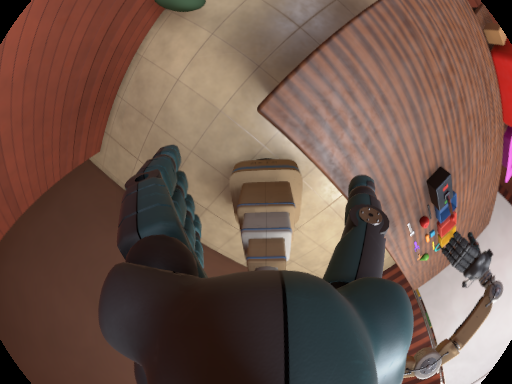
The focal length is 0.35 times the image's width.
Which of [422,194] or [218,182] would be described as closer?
[422,194]

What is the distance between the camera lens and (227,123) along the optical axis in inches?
46.02

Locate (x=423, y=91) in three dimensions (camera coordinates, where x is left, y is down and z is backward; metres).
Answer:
(-0.511, -0.307, -0.305)

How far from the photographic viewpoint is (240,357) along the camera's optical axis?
0.058 ft

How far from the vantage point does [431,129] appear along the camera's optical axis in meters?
0.363

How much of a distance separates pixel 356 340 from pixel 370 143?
538 mm

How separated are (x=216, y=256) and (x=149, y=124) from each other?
59.56 inches

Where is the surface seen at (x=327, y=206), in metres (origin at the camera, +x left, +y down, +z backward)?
(-0.647, 0.131, -1.519)

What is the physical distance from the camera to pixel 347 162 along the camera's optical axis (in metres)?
0.465

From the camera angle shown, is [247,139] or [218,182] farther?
[218,182]

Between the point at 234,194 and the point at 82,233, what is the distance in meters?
1.370

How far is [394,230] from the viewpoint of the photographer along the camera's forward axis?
2.010 feet

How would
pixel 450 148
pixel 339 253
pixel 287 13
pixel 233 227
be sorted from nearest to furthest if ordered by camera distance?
pixel 339 253 → pixel 450 148 → pixel 287 13 → pixel 233 227

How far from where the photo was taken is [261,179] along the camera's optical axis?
1177 mm

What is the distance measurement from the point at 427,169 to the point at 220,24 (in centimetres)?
136.8

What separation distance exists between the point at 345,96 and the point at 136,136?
1524mm

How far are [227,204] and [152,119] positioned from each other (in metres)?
0.967

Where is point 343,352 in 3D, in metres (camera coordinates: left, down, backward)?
(-0.013, 0.025, -0.017)

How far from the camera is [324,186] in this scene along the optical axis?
55.39 inches

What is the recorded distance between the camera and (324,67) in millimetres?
331

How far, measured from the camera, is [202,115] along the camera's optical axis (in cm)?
113.9

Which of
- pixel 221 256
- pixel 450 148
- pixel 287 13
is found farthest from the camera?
pixel 221 256
